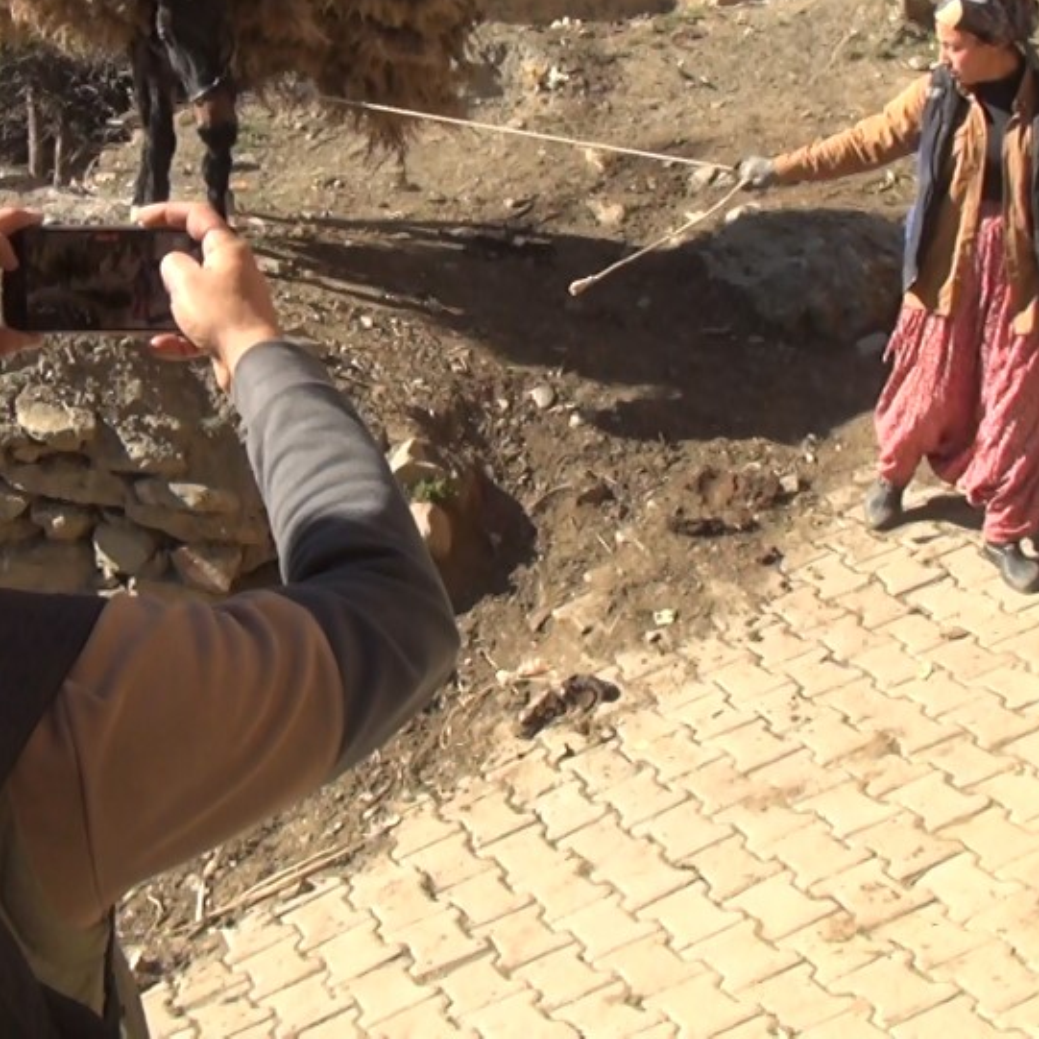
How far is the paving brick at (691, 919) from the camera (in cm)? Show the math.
Edges: (637, 913), (744, 921)
True span ≈ 25.1 cm
Apparent span = sqrt((744 - 637)^2 + (921 - 913)^2) = 107 px
Focal length ≈ 2030 px
Depth = focal length * true span / apparent span = 2030 * 25.1 / 107 = 476.2 cm
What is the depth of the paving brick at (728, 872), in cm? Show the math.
Edges: (711, 898), (775, 862)
True span ≈ 17.7 cm
Apparent span = sqrt((775 - 711)^2 + (898 - 862)^2) = 73 px
Depth = focal length * true span / apparent span = 2030 * 17.7 / 73 = 492.2 cm
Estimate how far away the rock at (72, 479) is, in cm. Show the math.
Edges: (1, 470), (129, 493)
True span ≈ 40.9 cm
Apparent span = sqrt((129 - 1)^2 + (493 - 470)^2) = 130 px
Depth = focal length * true span / apparent span = 2030 * 40.9 / 130 = 638.7 cm
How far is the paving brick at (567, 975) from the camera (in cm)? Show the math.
Edges: (523, 978), (612, 958)
True span ≈ 20.7 cm
Apparent span = sqrt((612 - 523)^2 + (978 - 958)^2) = 91 px
Depth = focal length * true span / apparent span = 2030 * 20.7 / 91 = 461.8 cm
